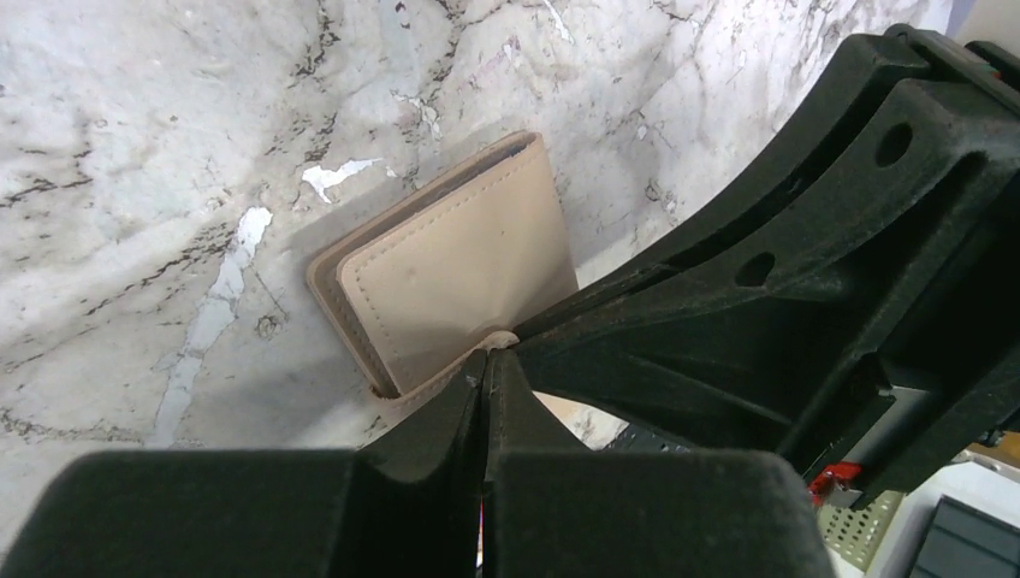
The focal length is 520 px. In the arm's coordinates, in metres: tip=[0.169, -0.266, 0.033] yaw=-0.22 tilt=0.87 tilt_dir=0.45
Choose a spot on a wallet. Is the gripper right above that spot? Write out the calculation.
Wallet: pixel (455, 265)
Going straight down, the gripper lands at: (437, 332)
Offset right in the picture: about -0.005 m, after correcting for the viewing angle (in raw pixels, the point is right of the landing spot)
Offset up in the picture: about 0.028 m
Picture right, in the arm's axes = (cos(yaw), sin(yaw)) = (cos(-0.22), sin(-0.22)) = (0.976, -0.218)
Picture up, in the arm's axes = (-sin(yaw), cos(yaw)) = (0.218, 0.976)
Move = offset right * picture right + offset up * picture up = -0.005 * (0.976, -0.218) + 0.028 * (0.218, 0.976) = (0.001, 0.028) m
Goal = tip + move = (0.169, -0.266) + (0.001, 0.028) = (0.170, -0.238) m
Length of the move = sqrt(0.001^2 + 0.028^2) = 0.028 m
Lined up (within 0.02 m)? 0.028 >= 0.02, so no
